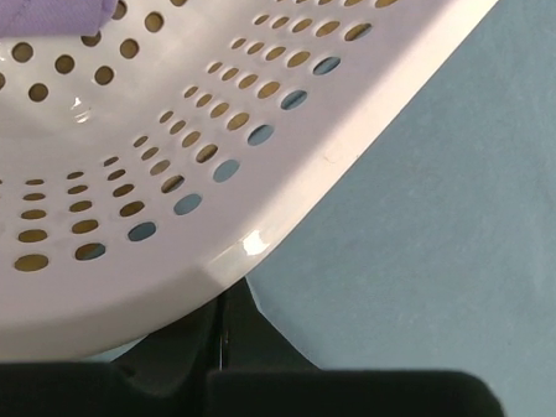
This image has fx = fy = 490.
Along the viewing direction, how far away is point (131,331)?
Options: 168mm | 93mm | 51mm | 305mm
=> 93mm
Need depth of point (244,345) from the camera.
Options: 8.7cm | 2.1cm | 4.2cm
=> 8.7cm
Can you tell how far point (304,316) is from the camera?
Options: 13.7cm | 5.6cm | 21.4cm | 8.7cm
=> 21.4cm
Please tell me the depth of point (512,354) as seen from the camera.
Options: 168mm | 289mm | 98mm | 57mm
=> 289mm
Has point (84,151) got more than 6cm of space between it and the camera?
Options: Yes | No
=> Yes
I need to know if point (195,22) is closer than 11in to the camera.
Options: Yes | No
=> Yes
